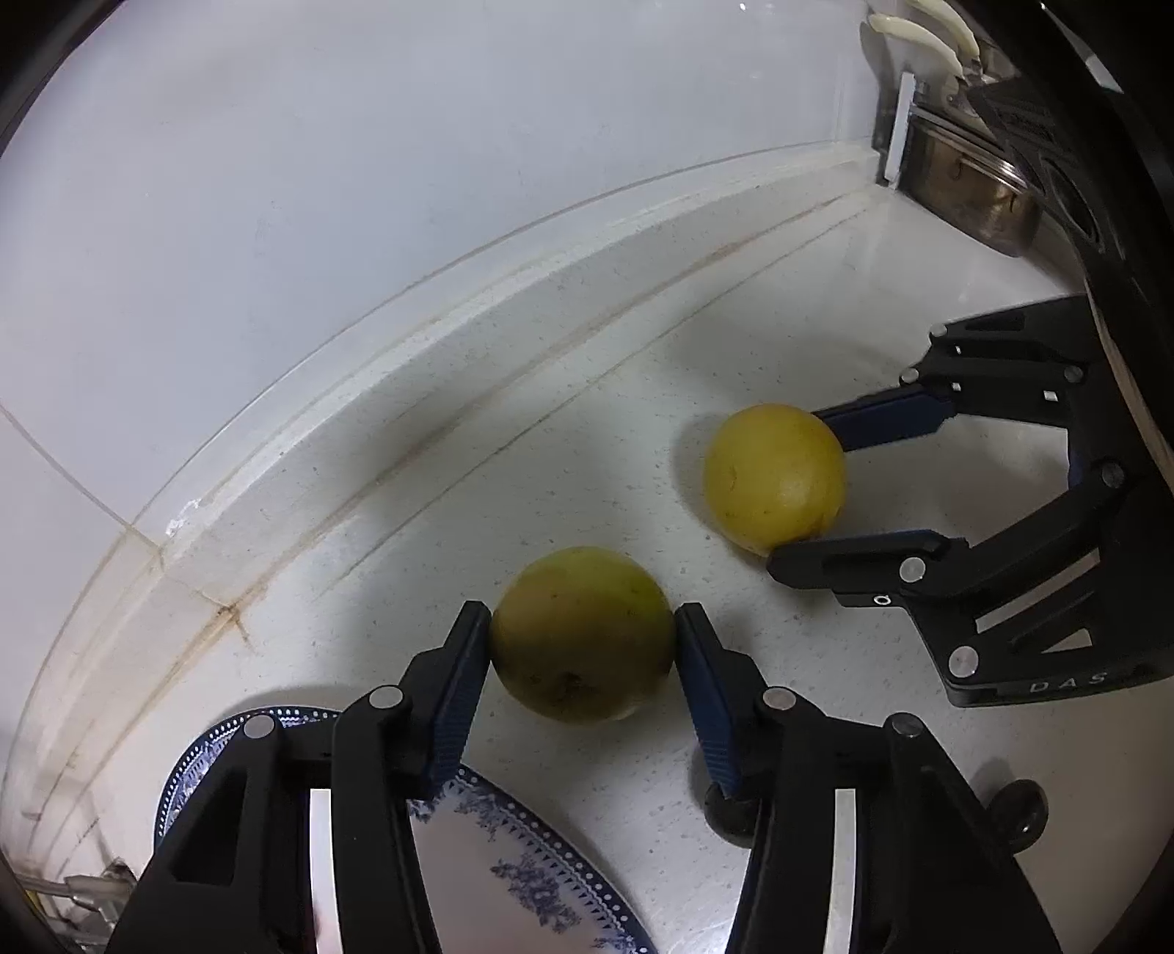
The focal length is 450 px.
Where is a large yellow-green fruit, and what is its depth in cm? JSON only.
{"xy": [580, 630], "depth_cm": 9.7}
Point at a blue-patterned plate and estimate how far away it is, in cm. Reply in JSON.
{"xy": [507, 882], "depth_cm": 9.2}
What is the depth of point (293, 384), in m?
0.14
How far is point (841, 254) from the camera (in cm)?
25.6
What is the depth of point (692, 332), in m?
0.21
